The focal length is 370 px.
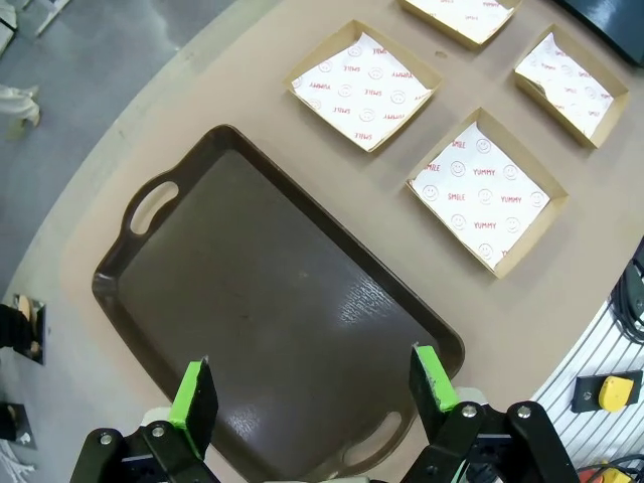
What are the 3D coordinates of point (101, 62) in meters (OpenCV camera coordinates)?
(-1.203, -0.998, 1.551)

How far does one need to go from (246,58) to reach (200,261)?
27.7 centimetres

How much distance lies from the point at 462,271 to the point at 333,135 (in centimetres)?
21.2

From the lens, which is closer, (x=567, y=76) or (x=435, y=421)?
(x=435, y=421)

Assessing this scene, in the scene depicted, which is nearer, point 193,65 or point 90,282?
point 90,282

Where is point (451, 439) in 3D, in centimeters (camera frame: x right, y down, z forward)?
(3.3, 5.0, 8.1)

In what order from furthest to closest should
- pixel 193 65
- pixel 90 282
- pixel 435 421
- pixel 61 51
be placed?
pixel 61 51 > pixel 193 65 > pixel 90 282 > pixel 435 421

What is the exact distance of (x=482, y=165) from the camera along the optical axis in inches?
15.04

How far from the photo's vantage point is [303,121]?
1.376 feet

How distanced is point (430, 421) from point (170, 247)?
394 mm

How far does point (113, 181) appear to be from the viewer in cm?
45.5

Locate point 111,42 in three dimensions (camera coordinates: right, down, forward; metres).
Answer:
(-1.169, -1.128, 1.559)

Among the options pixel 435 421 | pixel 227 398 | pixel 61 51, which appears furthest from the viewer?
pixel 61 51

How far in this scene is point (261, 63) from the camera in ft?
1.442

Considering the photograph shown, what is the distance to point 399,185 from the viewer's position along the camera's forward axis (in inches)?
15.49

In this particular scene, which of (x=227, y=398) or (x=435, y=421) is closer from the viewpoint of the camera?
(x=435, y=421)

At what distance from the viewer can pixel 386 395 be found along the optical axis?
367 mm

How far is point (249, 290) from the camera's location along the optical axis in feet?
1.318

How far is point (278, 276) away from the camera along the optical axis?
0.398 meters

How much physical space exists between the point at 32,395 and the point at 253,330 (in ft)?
5.787

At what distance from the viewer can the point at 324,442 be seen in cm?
37.1

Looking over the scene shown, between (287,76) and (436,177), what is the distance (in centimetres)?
21.2

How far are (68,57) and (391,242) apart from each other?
233.5 centimetres
